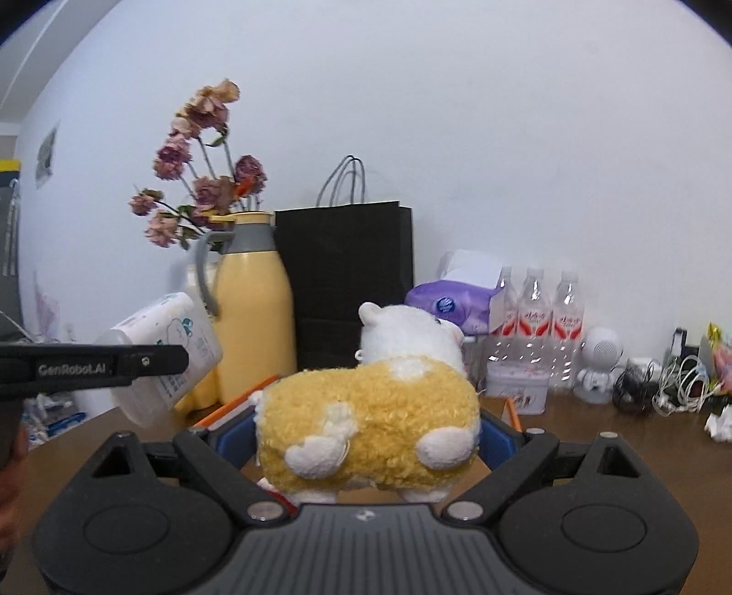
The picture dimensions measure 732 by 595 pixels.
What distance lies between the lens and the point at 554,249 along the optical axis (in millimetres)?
548

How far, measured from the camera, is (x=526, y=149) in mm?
519

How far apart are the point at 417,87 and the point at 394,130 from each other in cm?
11.0

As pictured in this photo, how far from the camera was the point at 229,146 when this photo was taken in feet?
2.340

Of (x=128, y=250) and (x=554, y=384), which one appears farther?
(x=128, y=250)

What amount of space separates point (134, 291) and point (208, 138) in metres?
0.570

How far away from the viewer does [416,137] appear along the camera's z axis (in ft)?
1.907

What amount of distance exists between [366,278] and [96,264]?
1.167 metres

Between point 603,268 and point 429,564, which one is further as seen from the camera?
point 603,268

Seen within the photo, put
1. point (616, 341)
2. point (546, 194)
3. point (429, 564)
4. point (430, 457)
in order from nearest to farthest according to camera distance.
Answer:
point (429, 564) → point (430, 457) → point (616, 341) → point (546, 194)

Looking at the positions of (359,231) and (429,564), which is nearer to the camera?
(429,564)

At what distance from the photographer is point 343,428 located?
0.101 metres

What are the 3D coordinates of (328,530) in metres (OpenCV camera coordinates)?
(-0.007, 0.034, 0.051)

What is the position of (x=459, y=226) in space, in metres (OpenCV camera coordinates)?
(0.171, -0.193, 0.599)

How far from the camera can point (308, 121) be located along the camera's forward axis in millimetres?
640

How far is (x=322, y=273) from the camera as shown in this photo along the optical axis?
59.5 centimetres

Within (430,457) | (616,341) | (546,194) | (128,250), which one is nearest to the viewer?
(430,457)

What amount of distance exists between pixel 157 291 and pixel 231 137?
1.675 feet

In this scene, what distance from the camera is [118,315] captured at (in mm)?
1004

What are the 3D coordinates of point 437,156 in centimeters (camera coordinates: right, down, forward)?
(13.3, -33.0, 57.8)

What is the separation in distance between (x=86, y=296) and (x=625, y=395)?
1.803 meters

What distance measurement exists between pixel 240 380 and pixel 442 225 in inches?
17.66

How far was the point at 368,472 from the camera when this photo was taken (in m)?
0.101
